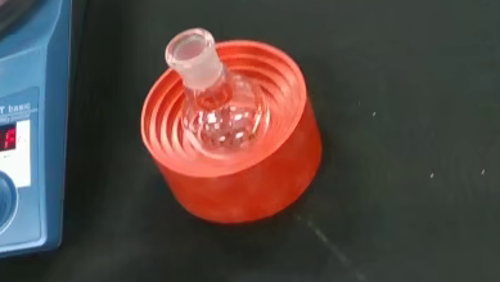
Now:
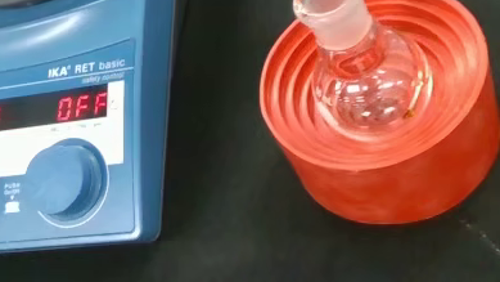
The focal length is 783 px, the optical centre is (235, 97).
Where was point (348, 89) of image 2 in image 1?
[208, 120]
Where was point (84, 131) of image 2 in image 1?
out of view
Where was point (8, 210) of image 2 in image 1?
out of view
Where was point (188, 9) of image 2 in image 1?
[78, 66]
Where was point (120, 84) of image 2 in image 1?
[26, 123]
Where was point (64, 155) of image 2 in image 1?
out of view
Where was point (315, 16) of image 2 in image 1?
[181, 63]
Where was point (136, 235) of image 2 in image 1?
[42, 242]
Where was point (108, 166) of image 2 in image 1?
[17, 189]
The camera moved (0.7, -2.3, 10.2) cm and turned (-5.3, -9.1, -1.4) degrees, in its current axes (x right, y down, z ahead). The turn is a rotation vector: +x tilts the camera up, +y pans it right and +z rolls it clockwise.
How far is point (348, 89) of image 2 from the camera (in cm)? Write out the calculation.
Match in image 1: (208, 120)
Lens distortion: small
Corrected for the turn = (208, 120) rotated by (5.3, 9.1, 1.4) degrees = (333, 48)
Parallax in y = 48 - 89 = -41 px
Pixels from centre = 48 - 97 = -49 px
Depth = (focal length * move down - pixels from centre * move ahead) / parallax = (783 * (-2.3) - (-49) * 10.2) / (-41) = (-1800.9 - (-499.8)) / (-41) = -1301.1 / (-41) = 31.7 cm
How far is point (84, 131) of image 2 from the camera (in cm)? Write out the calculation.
Match in image 1: out of view, so can't triangulate
Depth ≈ 36.5 cm
